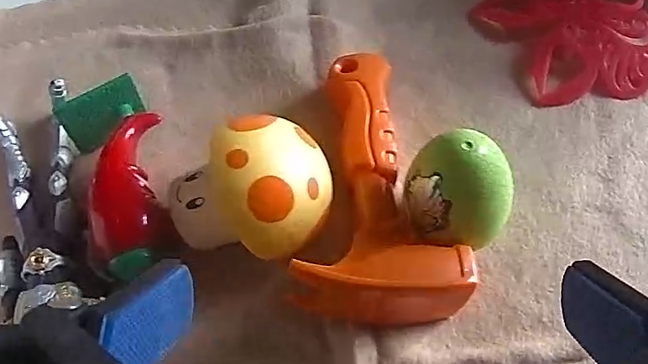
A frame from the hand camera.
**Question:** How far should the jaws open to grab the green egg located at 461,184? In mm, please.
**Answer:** roughly 44 millimetres

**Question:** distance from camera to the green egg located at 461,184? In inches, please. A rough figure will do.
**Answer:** roughly 9 inches

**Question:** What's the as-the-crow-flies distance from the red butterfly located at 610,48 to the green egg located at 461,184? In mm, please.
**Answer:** roughly 156 millimetres

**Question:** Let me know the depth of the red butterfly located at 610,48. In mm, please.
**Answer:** roughly 339 millimetres

